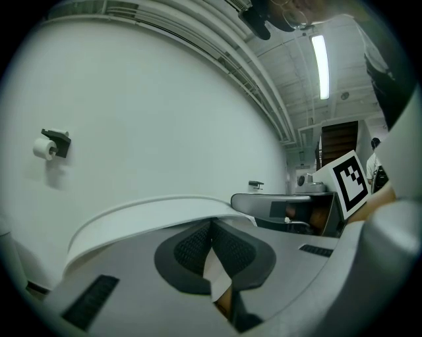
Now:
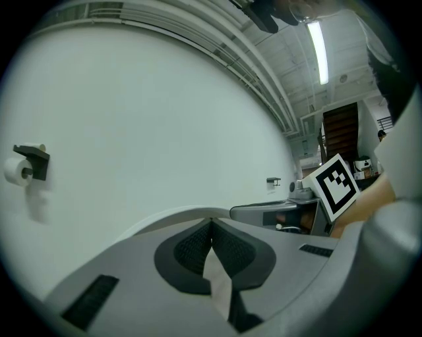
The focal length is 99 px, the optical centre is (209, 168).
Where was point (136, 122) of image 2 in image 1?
[139, 123]
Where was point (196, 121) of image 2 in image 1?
[187, 126]
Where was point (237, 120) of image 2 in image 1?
[228, 126]
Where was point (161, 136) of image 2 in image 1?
[157, 136]
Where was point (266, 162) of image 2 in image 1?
[251, 166]
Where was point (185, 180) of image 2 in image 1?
[171, 170]
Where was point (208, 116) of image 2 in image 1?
[198, 121]
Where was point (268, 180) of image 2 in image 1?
[250, 183]
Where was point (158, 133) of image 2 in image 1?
[155, 134]
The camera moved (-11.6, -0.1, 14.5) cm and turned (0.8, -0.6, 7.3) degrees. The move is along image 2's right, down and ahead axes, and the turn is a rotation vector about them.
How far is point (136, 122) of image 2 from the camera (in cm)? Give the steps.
Same point in image 1: (139, 123)
Lens distortion: too large to triangulate
Depth ≈ 35.2 cm
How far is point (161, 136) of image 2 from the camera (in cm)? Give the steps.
Same point in image 1: (157, 136)
Lens distortion: too large to triangulate
Depth ≈ 41.9 cm
